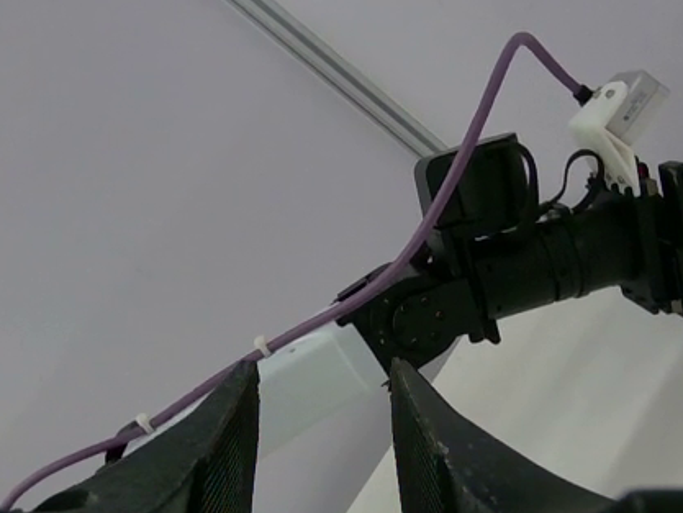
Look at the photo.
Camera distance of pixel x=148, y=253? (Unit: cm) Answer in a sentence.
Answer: Pixel x=148, y=253 appears at a camera distance of 80.7 cm.
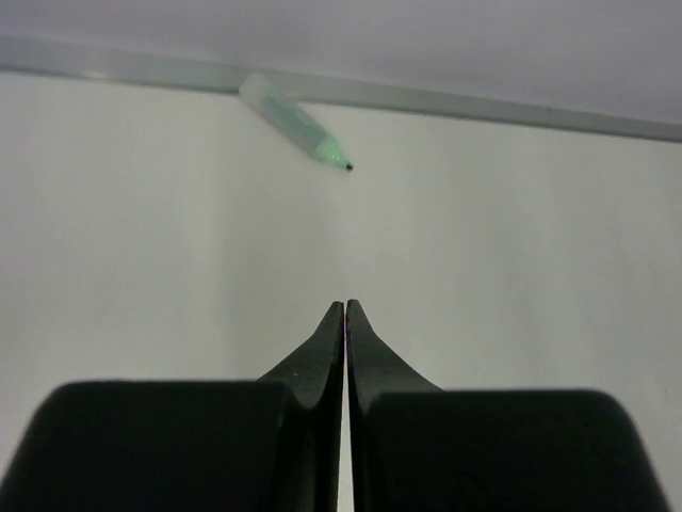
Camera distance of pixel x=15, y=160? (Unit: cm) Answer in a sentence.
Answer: Pixel x=15, y=160 appears at a camera distance of 25.5 cm.
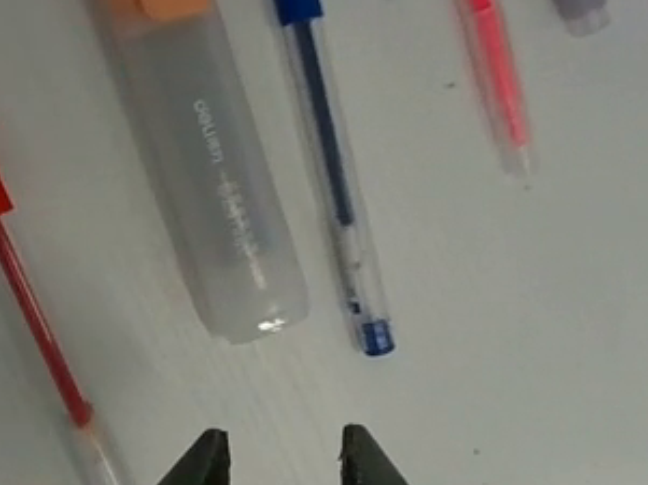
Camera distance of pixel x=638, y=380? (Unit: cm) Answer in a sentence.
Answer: Pixel x=638, y=380 appears at a camera distance of 26.6 cm.
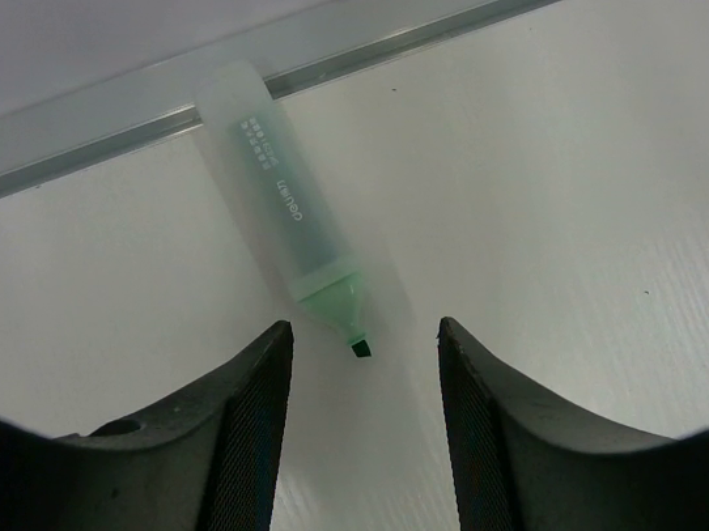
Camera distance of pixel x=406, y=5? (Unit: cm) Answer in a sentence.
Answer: Pixel x=406, y=5 appears at a camera distance of 19.3 cm.
